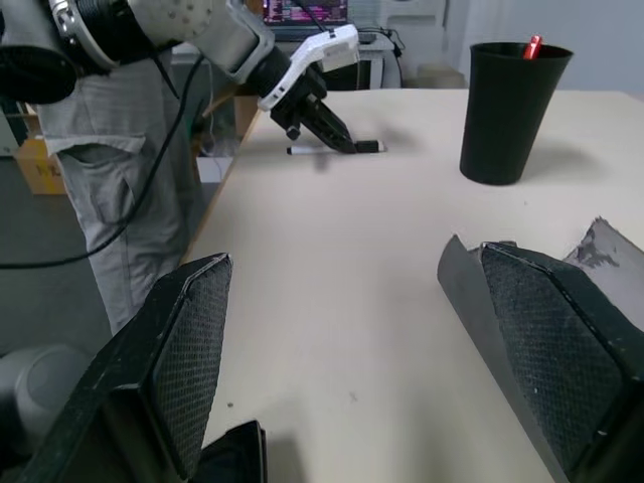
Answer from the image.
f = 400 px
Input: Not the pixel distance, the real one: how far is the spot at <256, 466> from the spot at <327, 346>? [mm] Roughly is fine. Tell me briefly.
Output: roughly 84mm
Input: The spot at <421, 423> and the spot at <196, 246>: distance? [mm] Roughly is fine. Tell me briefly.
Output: Looks like 201mm.
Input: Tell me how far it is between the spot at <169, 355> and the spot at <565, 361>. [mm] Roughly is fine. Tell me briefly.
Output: roughly 66mm
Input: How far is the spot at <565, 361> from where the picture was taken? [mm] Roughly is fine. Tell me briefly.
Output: It's about 68mm away.
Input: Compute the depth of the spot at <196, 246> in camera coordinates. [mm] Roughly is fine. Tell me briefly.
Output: Roughly 303mm from the viewpoint.
